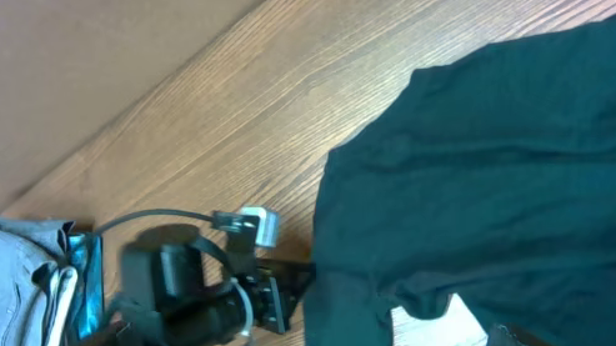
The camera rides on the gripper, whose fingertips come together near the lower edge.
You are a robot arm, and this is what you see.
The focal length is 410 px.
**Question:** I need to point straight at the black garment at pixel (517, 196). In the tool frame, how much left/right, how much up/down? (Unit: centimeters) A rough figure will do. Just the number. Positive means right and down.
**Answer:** 21, 10

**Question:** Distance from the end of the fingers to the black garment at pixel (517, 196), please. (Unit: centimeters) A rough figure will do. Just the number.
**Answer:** 39

